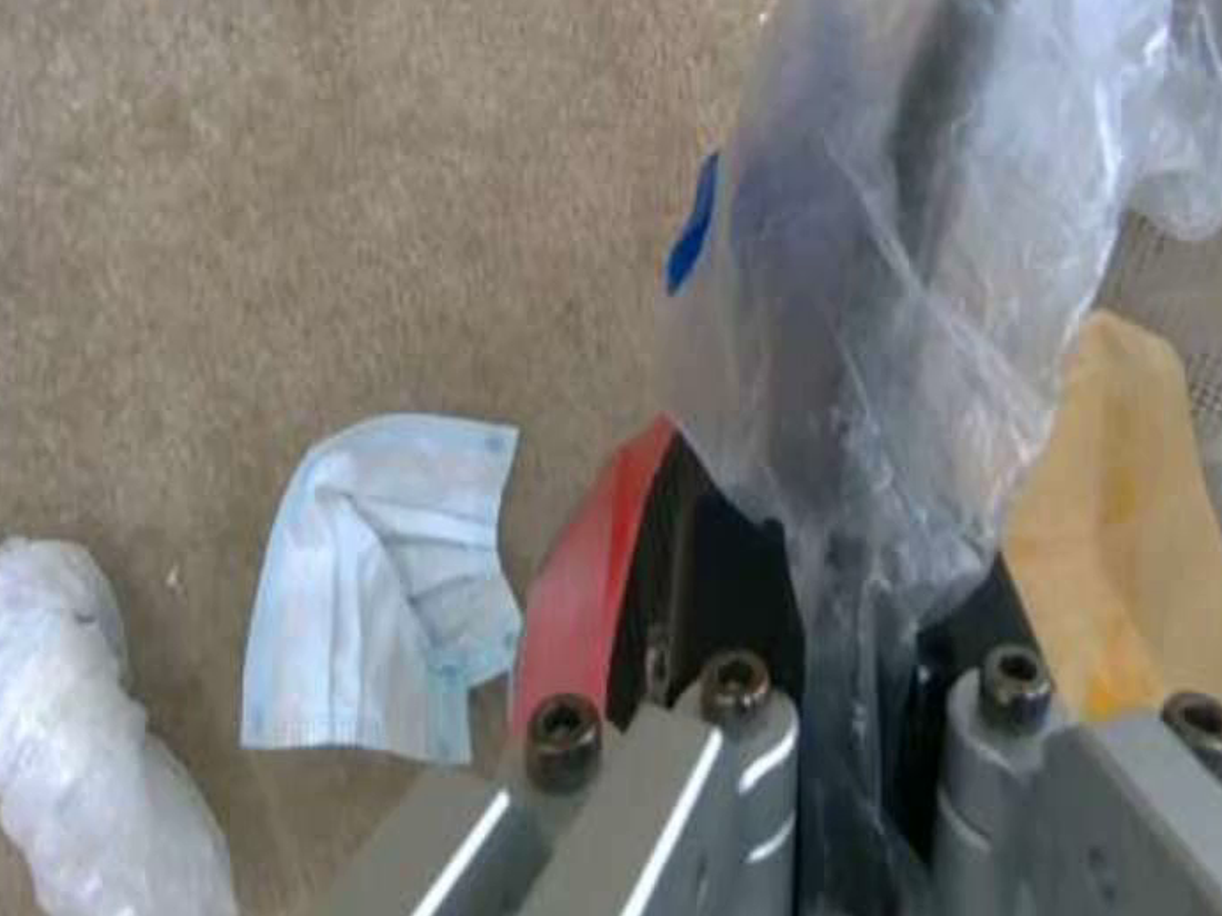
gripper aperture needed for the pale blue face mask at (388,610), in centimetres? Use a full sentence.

The span of the pale blue face mask at (388,610) from edge to edge is 10.2 cm.

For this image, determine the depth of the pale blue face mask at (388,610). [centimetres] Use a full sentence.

In camera coordinates, the pale blue face mask at (388,610) has a depth of 35.6 cm.

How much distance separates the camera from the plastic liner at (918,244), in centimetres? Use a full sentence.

The photo places the plastic liner at (918,244) at a depth of 10.3 cm.

